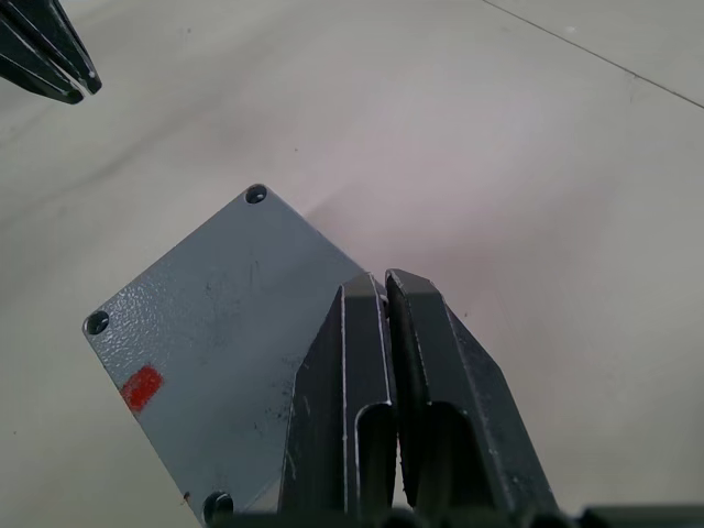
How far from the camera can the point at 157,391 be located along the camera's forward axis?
112mm

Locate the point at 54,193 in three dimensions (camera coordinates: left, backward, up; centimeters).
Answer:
(17.0, -24.6, 4.0)

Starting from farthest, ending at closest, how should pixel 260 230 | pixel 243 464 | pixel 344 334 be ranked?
pixel 260 230, pixel 243 464, pixel 344 334

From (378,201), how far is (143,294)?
106mm

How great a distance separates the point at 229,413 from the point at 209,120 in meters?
0.189

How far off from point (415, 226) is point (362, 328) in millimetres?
116

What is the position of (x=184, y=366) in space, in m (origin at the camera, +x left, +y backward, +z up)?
(0.044, -0.114, -0.028)

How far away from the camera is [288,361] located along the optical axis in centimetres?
11.1

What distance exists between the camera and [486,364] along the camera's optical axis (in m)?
0.068

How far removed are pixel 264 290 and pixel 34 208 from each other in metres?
0.199

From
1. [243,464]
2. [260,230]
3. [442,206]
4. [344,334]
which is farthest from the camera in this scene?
[442,206]

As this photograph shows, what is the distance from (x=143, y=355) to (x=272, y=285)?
0.040 metres

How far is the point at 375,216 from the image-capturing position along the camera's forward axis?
0.192 meters

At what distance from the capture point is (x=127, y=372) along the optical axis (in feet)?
0.383

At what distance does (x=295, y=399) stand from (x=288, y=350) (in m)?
0.046

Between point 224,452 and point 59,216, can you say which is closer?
point 224,452

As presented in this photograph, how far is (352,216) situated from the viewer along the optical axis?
194 millimetres

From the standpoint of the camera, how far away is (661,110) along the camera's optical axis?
7.50 inches

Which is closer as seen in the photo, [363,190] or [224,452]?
[224,452]

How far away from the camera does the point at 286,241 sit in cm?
13.1

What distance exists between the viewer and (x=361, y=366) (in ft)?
0.216

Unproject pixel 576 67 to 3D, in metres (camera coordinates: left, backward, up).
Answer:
(-0.112, -0.212, 0.096)

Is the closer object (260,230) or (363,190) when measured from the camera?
(260,230)
